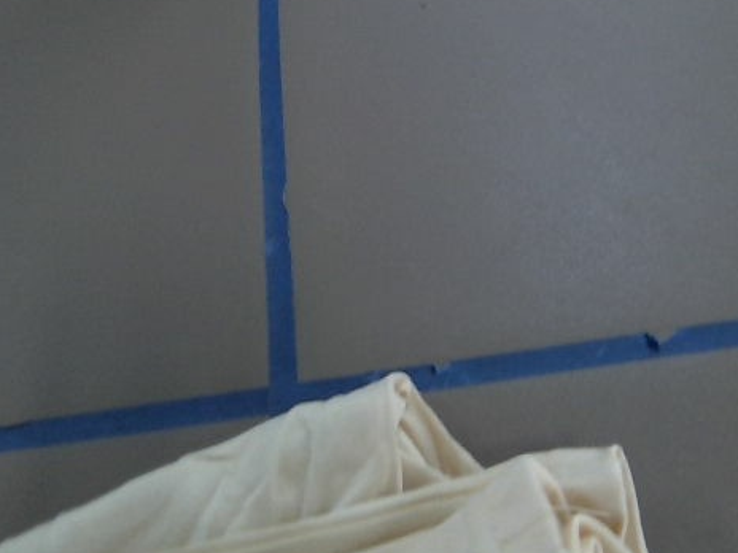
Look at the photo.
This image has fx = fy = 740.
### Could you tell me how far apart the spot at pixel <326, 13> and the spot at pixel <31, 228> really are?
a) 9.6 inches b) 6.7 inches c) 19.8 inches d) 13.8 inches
b

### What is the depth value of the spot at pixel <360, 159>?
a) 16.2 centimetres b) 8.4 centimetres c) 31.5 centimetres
c

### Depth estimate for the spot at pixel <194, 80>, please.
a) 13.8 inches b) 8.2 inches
a

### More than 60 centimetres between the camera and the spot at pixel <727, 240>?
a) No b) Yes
a

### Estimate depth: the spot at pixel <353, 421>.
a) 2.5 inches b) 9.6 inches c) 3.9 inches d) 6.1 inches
b

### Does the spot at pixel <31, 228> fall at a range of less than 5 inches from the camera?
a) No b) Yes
a

